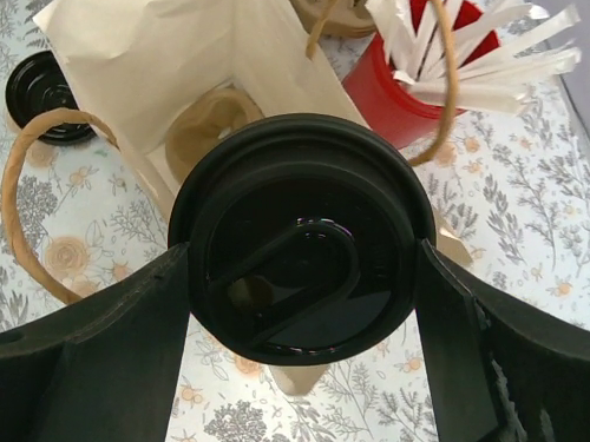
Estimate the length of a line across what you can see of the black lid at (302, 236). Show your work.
Real size ≈ 8.4 cm
Endpoints: (262, 120), (346, 358)
Size in the image = √((346 − 262)² + (358 − 120)²) = 252 px
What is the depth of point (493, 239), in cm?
53.0
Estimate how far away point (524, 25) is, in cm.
57.4
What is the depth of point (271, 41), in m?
0.281
